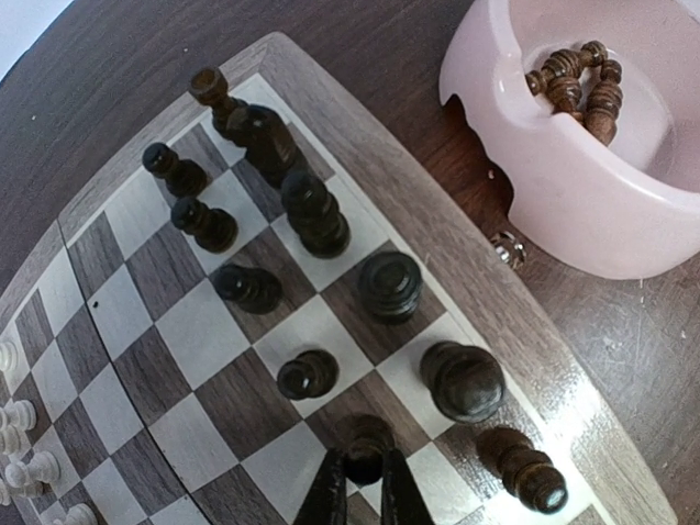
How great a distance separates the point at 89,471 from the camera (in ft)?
0.394

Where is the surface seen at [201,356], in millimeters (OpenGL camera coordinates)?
(-53, -33, -123)

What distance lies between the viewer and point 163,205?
0.137 metres

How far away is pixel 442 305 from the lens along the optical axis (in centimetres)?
11.5

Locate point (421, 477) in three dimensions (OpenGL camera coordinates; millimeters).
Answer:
(23, -70, -105)

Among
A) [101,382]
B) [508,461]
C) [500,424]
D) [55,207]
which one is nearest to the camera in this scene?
[508,461]

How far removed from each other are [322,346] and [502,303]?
6.1cm

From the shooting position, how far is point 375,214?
0.408 feet

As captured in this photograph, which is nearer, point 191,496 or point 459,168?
point 191,496

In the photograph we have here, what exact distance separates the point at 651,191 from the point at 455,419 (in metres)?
0.093

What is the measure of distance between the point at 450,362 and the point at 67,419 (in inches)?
6.69

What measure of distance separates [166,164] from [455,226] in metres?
0.102

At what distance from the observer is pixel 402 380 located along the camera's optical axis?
0.112 m

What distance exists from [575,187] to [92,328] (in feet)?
0.633

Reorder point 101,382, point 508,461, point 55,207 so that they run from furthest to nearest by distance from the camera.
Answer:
point 55,207
point 101,382
point 508,461

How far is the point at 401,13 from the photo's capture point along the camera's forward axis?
0.560ft

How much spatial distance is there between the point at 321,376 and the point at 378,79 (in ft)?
0.450

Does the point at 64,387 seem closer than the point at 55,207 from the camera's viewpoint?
Yes

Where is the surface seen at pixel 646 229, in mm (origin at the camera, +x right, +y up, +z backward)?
(99, 12, -96)

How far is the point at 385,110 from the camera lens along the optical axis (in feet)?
0.521

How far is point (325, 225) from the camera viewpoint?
0.099 m

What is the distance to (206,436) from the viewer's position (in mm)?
117
